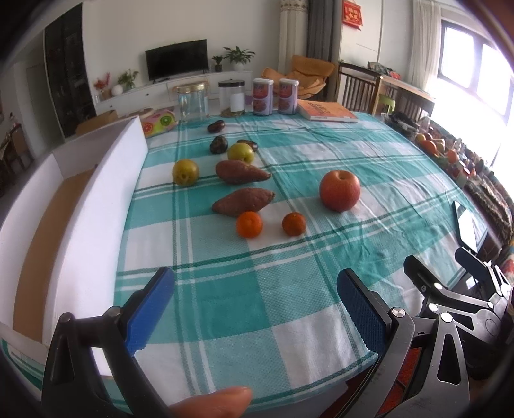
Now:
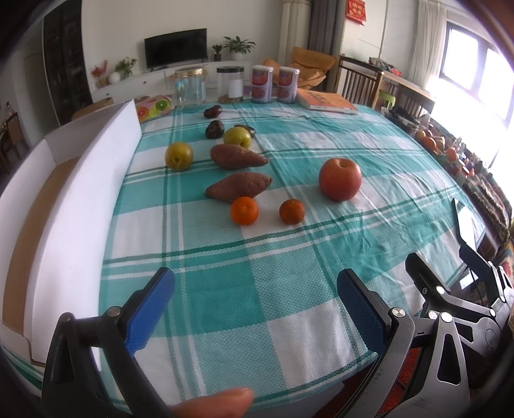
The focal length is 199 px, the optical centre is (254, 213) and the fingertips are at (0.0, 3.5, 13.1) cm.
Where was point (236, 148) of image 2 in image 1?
[240, 163]
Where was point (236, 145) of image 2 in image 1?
[239, 160]
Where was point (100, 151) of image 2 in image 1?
[109, 168]
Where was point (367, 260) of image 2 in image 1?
[367, 267]
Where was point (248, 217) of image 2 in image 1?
[253, 230]
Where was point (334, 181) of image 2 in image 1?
[334, 193]
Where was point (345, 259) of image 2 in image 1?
[345, 267]
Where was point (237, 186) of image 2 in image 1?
[242, 200]
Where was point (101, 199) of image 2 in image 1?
[111, 213]
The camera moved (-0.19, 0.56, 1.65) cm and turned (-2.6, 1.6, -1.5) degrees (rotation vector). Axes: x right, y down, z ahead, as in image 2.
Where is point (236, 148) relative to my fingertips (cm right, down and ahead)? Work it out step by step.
Match in image 1: (240, 163)
Lens distortion: small
Corrected for the turn = (240, 163) rotated by (2.6, -1.6, 1.5) degrees = (236, 153)
Disparity in y = 153 - 148 = 5 px, too small to triangulate
Depth ≈ 29.6 cm
Right of the camera ≈ -2.8 cm
Down from the camera ≈ -10.1 cm
Offset = (right, down, depth) - fingertips = (-2.8, -10.1, 29.6) - (0.0, 3.5, 13.1) = (-2.8, -13.6, 16.5) cm
Would closing now pinch that exact spot? no
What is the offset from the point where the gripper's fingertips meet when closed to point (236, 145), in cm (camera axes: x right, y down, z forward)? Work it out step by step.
Match in image 1: (239, 160)
Lens distortion: small
Corrected for the turn = (239, 160) rotated by (2.6, -1.6, 1.5) degrees = (235, 150)
Disparity in y = 150 - 145 = 5 px, too small to triangulate
Depth ≈ 30.3 cm
Right of the camera ≈ -2.9 cm
Down from the camera ≈ -10.8 cm
Offset = (right, down, depth) - fingertips = (-2.9, -10.8, 30.3) - (0.0, 3.5, 13.1) = (-2.9, -14.3, 17.2) cm
Would closing now pinch that exact spot? no
